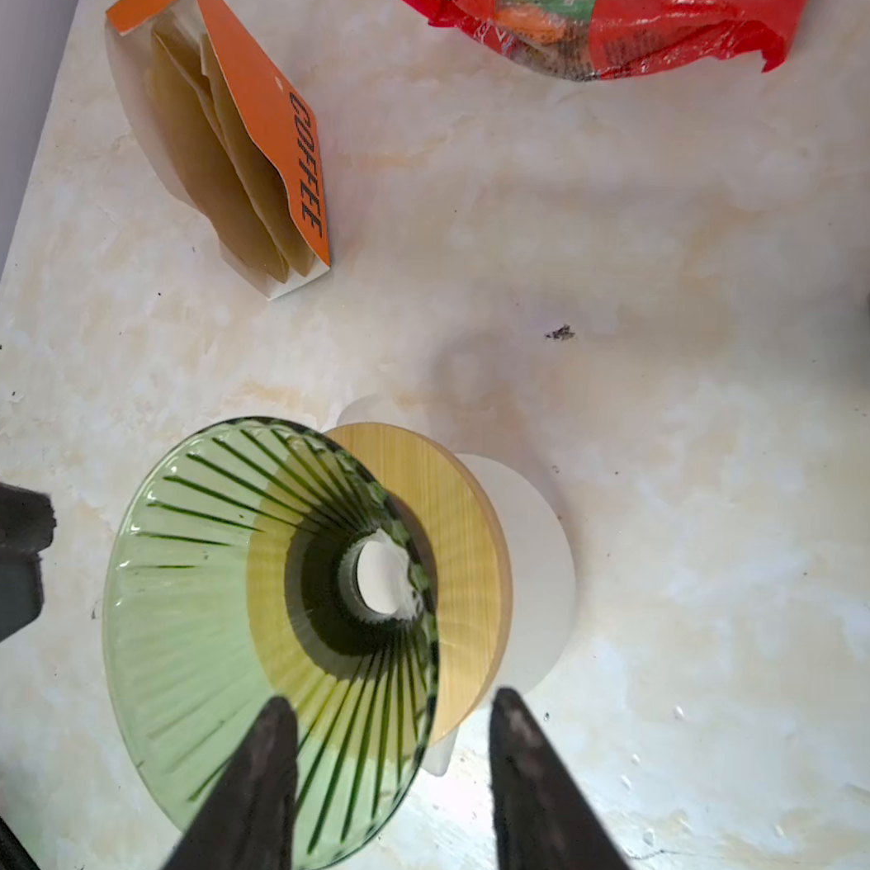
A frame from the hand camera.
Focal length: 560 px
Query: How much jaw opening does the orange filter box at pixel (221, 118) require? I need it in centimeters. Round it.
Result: 9
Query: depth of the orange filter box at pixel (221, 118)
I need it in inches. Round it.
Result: 11
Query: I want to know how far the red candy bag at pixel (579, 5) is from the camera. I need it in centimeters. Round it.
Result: 24
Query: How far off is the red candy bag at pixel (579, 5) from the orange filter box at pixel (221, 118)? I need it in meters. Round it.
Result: 0.17
